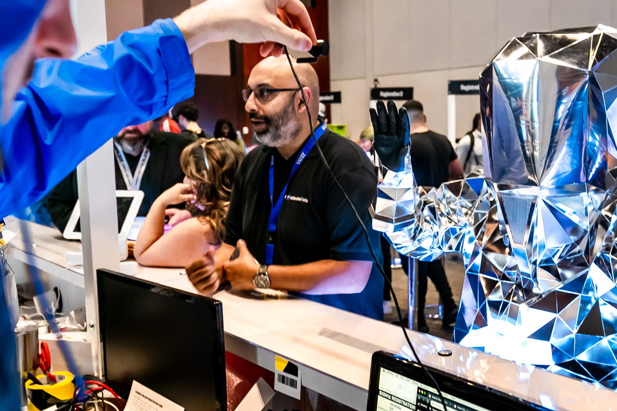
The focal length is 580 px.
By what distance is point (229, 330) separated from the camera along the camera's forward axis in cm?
153

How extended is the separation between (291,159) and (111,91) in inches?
55.4

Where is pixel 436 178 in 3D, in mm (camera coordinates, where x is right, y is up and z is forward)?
(1004, 209, 4535)

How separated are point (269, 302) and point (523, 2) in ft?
27.8

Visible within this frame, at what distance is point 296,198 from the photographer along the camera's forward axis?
2.24 metres

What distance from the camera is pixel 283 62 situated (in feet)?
7.41

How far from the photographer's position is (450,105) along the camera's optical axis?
8.94 m

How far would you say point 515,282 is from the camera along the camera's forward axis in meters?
1.33

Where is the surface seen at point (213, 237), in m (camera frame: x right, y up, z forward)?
(-0.44, -0.15, 2.77)

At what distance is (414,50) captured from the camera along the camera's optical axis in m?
10.5

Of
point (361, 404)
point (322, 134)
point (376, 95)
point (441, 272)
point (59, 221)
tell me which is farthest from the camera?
point (376, 95)

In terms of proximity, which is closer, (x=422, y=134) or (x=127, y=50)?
(x=127, y=50)

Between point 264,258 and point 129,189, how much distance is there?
1.81 meters

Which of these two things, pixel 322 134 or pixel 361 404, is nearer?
pixel 361 404

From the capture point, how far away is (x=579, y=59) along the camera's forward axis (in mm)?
1174

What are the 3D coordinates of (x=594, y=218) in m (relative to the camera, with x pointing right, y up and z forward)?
(0.63, -0.03, 1.26)

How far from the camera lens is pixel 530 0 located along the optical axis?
8728mm

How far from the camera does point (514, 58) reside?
48.6 inches

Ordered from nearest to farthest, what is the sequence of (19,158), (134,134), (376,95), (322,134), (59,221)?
1. (19,158)
2. (322,134)
3. (59,221)
4. (134,134)
5. (376,95)

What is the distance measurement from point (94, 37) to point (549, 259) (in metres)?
1.19

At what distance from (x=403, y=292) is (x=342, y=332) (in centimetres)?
411

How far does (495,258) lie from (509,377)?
14.1 inches

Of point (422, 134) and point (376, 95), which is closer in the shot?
point (422, 134)
